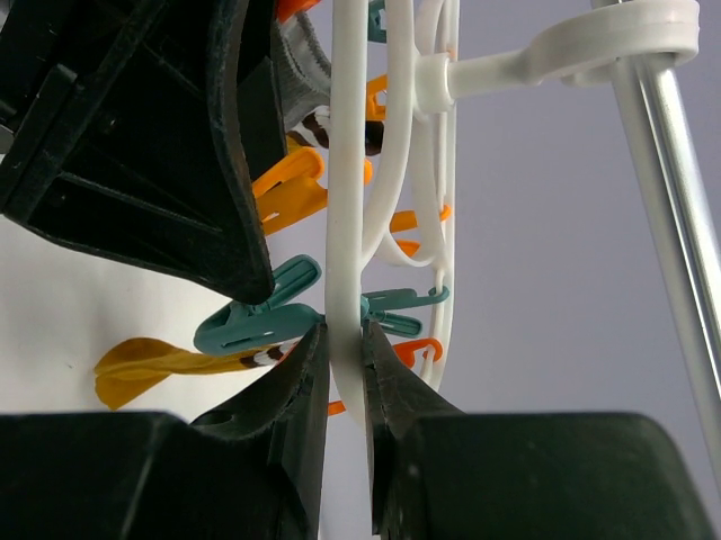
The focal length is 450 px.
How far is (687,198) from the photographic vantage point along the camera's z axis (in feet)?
0.532

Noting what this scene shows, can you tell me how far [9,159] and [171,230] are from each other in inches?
1.70

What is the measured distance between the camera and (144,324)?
51.0 cm

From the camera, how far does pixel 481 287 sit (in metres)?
0.518

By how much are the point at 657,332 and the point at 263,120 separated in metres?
0.434

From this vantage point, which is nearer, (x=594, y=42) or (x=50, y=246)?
(x=594, y=42)

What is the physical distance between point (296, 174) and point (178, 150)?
0.223ft

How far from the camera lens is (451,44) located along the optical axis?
221mm

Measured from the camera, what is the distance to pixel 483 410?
20.92 inches

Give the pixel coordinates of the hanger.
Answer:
(341, 225)

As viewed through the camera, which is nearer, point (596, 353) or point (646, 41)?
point (646, 41)

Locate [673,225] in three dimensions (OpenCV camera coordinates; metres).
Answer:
(0.119, -0.018, 0.169)

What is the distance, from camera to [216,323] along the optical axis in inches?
6.86

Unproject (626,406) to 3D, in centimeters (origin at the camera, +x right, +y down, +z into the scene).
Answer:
(27.3, 13.8, 45.5)

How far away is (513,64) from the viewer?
172 mm

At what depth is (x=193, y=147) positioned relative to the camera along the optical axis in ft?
0.384

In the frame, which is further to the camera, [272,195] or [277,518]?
[272,195]

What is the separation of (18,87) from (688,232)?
219 mm
